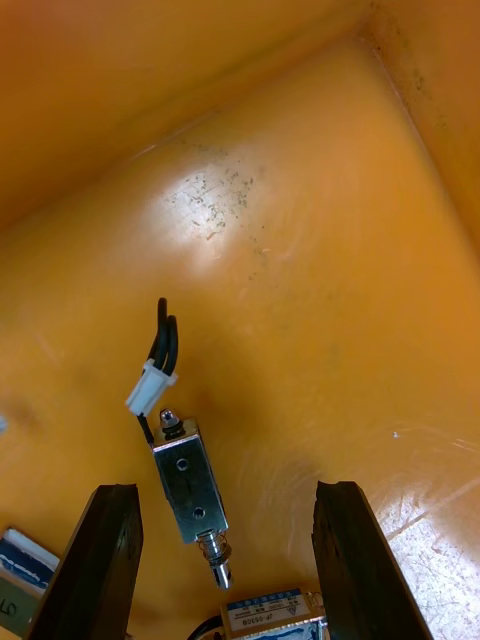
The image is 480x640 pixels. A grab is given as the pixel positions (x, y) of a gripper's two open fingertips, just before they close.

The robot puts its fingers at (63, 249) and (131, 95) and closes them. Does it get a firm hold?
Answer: No

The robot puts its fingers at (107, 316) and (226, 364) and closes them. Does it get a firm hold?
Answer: Yes

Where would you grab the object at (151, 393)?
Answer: [[111, 327], [219, 364]]

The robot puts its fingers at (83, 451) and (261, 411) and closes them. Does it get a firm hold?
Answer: Yes

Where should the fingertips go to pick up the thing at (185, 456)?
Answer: [[141, 514], [254, 466]]

